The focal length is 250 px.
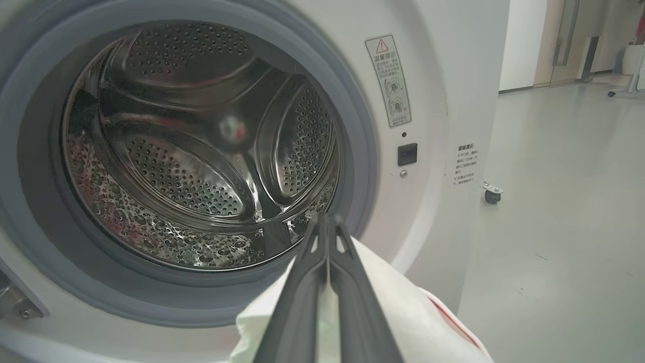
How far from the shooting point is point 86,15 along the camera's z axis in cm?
14.0

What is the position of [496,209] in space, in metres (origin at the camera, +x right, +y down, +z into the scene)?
(0.634, 0.061, 0.891)

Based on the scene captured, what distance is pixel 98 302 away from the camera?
0.716ft

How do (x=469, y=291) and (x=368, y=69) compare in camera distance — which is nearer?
(x=368, y=69)

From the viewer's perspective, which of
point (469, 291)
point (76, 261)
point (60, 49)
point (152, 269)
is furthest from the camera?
point (469, 291)

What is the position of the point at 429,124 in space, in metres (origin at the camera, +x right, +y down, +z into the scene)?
(0.090, -0.059, 0.209)

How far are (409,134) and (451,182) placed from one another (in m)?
0.063

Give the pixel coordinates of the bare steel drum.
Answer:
(201, 152)

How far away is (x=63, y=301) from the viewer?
0.678 feet

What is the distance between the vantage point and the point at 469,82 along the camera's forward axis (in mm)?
196

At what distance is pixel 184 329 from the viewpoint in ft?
0.821

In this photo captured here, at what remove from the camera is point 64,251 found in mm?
197

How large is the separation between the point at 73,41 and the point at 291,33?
0.140m

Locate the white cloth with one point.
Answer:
(408, 318)

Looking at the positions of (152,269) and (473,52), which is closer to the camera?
(473,52)

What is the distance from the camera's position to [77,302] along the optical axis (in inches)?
8.36

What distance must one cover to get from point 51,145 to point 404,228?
331 millimetres

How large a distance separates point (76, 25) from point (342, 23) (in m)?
0.169

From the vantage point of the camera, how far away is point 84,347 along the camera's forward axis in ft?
0.760
